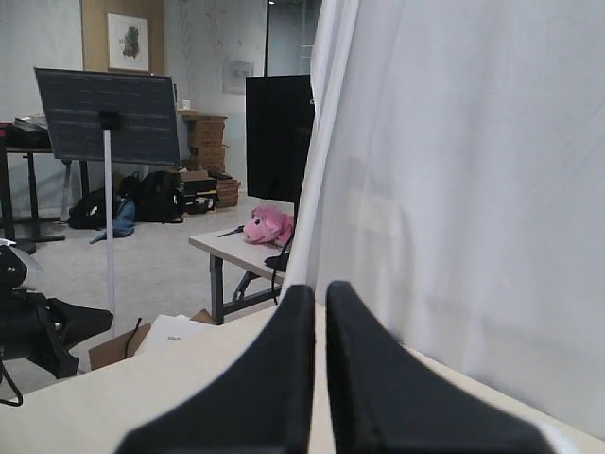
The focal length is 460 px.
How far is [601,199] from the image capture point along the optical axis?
0.678 meters

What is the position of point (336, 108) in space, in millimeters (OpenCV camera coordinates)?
(70, -204, 944)

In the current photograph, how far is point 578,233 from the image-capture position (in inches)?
27.80

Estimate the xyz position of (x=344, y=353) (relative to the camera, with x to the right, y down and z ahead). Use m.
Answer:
(0.008, 0.025, 0.082)

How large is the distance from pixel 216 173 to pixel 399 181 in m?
3.640

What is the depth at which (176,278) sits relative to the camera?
289.7cm

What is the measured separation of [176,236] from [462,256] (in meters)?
3.074

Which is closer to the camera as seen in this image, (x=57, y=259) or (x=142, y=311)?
(x=142, y=311)

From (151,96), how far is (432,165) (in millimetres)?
904

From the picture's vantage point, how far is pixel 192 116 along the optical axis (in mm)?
4313

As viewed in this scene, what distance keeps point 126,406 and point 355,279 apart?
522 millimetres

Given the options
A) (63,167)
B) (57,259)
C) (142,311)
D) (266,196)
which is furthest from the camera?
(63,167)

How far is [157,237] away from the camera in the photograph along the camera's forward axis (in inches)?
142.36

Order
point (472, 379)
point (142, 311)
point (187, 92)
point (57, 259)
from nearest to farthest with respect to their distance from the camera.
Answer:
point (472, 379), point (142, 311), point (57, 259), point (187, 92)

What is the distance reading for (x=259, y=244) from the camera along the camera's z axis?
57.00 inches

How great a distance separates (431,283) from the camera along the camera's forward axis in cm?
89.9

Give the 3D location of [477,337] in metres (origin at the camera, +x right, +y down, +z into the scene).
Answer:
(0.318, 0.231, 0.846)

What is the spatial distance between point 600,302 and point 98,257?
3.079m

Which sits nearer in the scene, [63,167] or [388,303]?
[388,303]

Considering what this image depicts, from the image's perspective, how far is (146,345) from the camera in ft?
4.857

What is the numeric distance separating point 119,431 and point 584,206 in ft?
2.446

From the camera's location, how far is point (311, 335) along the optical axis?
0.093 meters

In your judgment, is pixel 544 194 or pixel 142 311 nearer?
pixel 544 194
